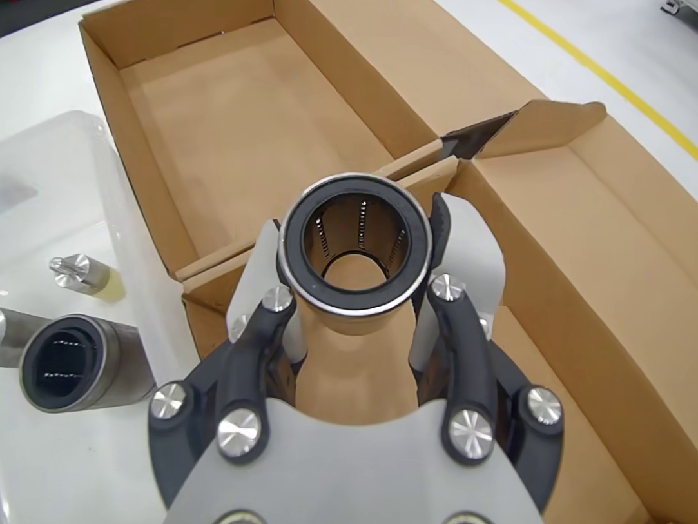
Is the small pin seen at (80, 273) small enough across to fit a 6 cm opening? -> Yes
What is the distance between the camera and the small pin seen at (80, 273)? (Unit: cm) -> About 20.2 cm from the camera.
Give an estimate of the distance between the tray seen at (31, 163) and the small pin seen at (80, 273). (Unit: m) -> Around 0.086 m, point to point.
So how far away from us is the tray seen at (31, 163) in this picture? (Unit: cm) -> Roughly 20.0 cm from the viewpoint.
